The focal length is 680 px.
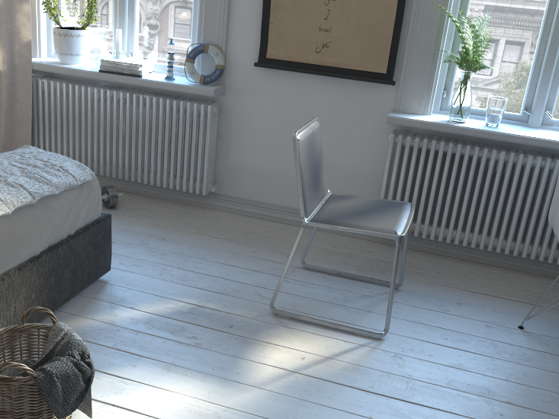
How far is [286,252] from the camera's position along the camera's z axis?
11.9ft

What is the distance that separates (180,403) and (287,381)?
424 millimetres

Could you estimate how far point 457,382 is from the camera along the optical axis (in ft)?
8.53

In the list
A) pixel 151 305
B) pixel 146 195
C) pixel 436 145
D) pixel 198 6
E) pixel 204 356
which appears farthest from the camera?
pixel 146 195

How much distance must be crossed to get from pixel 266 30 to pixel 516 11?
129 centimetres

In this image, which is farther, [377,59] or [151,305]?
[377,59]

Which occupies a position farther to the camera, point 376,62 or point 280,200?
point 280,200

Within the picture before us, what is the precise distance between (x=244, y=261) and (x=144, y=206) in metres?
0.92

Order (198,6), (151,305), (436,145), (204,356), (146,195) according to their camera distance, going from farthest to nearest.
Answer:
1. (146,195)
2. (198,6)
3. (436,145)
4. (151,305)
5. (204,356)

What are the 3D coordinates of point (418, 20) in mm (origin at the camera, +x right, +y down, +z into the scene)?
(708, -965, 3541)

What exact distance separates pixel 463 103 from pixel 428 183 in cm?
45

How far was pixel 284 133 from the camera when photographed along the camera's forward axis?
3.94 meters

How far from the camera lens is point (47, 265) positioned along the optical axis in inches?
102

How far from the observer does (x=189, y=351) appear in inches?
102

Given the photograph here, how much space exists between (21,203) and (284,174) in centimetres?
190

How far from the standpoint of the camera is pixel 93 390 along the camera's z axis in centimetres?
229

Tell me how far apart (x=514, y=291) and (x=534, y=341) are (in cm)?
52

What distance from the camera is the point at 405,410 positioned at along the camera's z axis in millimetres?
2394

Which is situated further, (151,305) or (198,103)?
(198,103)

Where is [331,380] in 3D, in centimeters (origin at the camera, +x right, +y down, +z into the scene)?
(19, 64, 252)

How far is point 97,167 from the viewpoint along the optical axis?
4199mm

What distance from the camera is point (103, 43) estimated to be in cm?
422

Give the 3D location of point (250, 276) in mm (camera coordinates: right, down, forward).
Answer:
(-142, 330, 3289)
